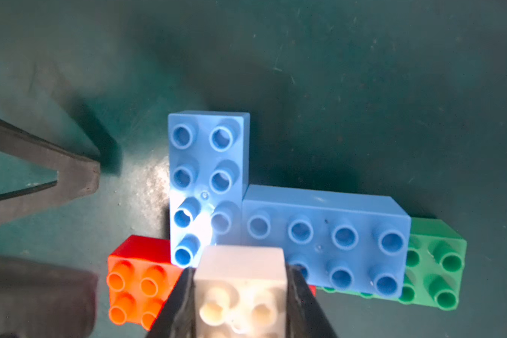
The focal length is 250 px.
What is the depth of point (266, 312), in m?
0.078
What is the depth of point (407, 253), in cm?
11.2
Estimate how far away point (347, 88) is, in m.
0.132
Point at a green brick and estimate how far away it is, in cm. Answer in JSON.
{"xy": [437, 247], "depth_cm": 10.8}
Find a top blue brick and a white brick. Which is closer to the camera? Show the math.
Top blue brick: pixel (209, 137), depth ≈ 10.7 cm
White brick: pixel (241, 281), depth ≈ 7.8 cm
Comparison: 7.8 < 10.7
Closer: white brick
